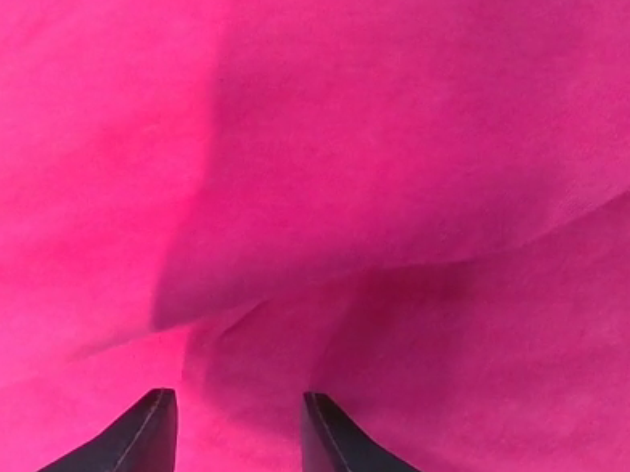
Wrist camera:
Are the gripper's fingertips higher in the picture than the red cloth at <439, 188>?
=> No.
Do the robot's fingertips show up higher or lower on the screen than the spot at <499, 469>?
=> Higher.
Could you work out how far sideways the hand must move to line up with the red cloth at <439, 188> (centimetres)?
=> Right: 3.6 centimetres.
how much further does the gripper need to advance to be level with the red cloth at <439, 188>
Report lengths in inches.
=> 0.3 inches.
